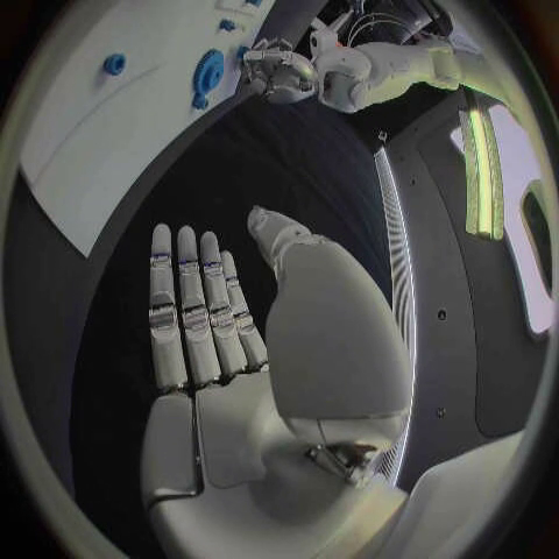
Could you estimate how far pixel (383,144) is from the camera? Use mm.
Approx. 1913mm.
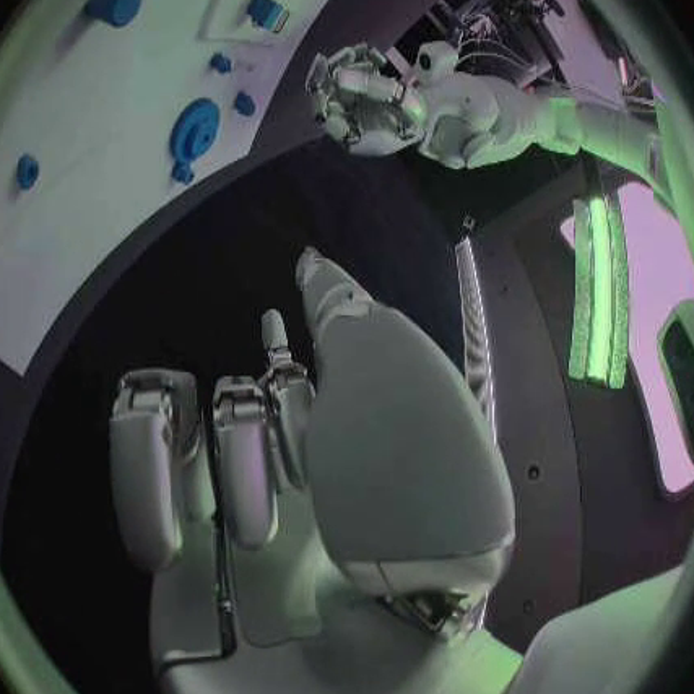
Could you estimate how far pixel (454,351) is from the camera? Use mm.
Approx. 1593mm.
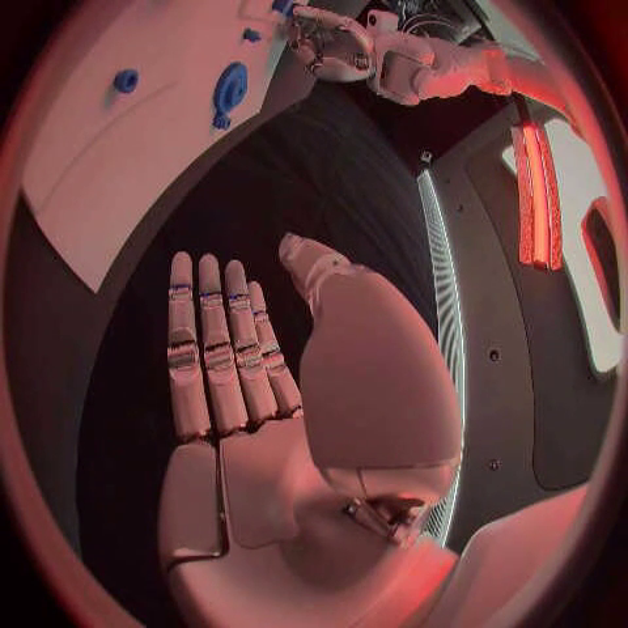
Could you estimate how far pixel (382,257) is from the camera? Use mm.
Approx. 1097mm.
